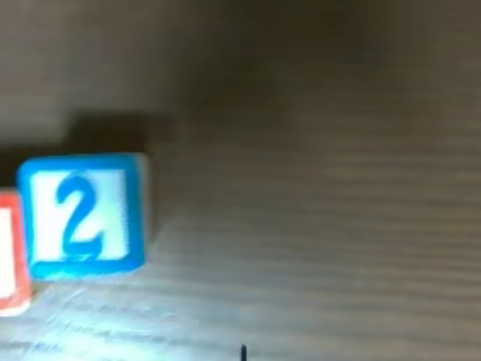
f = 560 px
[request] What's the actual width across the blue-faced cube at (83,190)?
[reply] 3.0cm.
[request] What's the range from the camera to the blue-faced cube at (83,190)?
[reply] 13.8cm.
